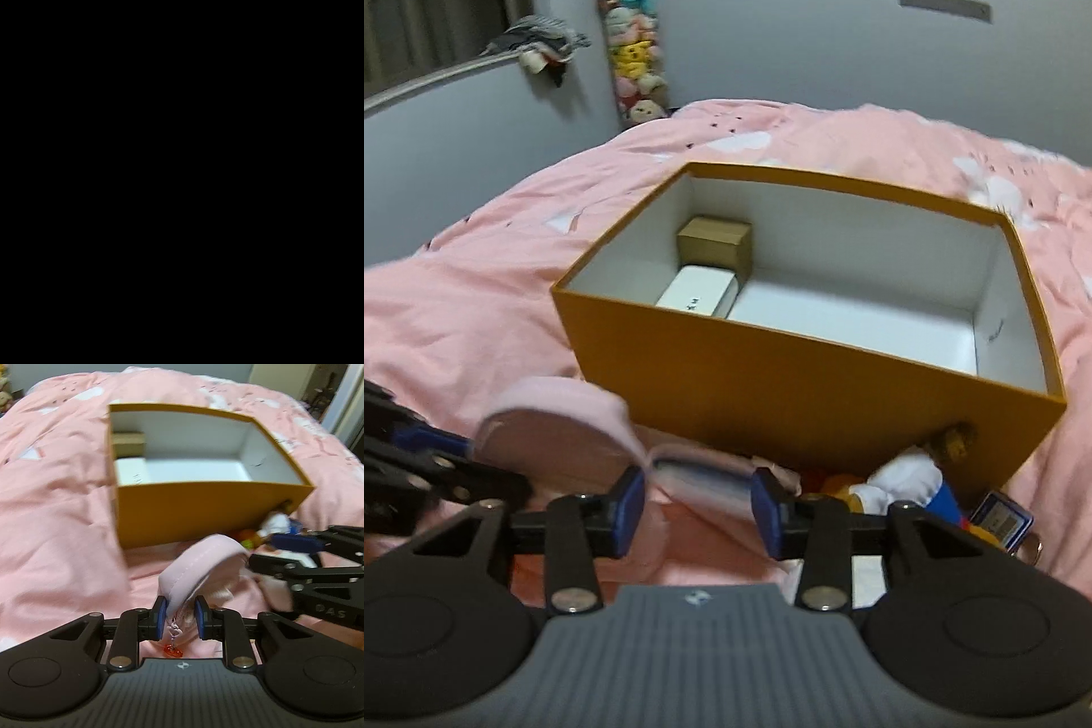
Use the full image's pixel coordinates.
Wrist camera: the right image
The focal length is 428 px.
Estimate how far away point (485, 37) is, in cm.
125.5
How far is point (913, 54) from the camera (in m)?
1.28
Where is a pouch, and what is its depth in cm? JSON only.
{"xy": [559, 441], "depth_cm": 15.8}
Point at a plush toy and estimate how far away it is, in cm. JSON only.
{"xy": [901, 481], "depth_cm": 18.7}
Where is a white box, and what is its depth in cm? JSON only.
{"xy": [699, 291], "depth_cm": 36.5}
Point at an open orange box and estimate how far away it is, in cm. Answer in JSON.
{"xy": [793, 390], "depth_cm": 22.1}
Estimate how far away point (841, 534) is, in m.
0.08
